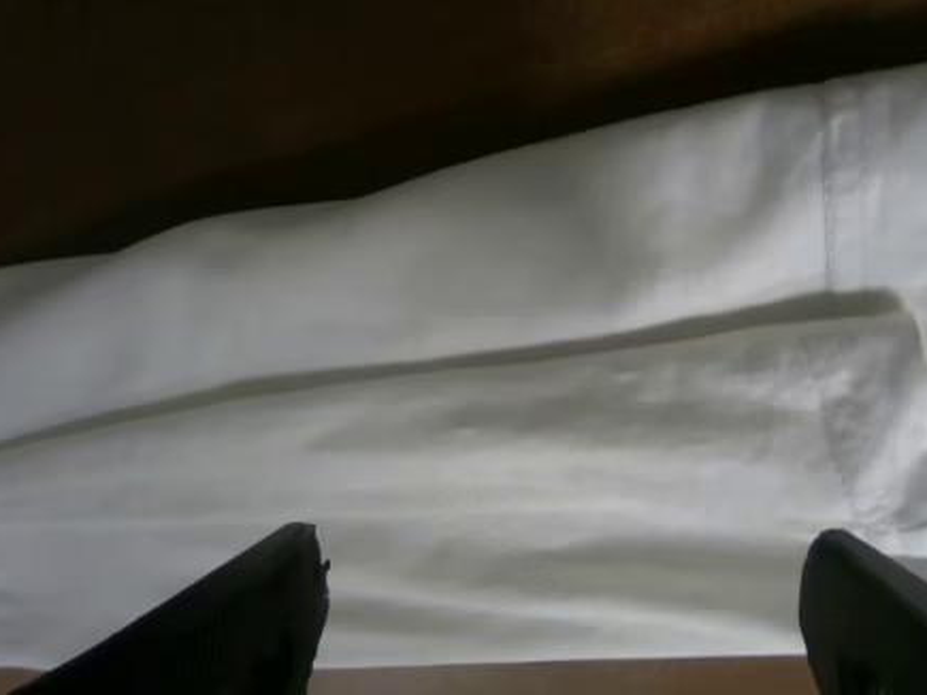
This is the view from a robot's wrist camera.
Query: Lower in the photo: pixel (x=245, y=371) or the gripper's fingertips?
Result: The gripper's fingertips
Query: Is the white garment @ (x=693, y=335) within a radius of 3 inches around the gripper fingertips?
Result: Yes
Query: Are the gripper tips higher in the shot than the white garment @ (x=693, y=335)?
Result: No
